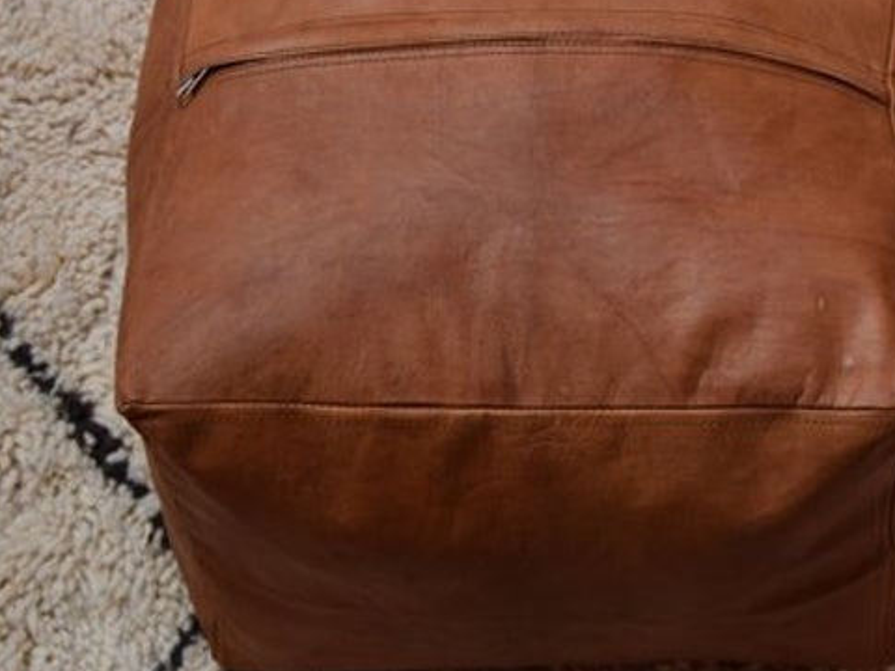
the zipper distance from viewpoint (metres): 1.63
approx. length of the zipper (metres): 0.42
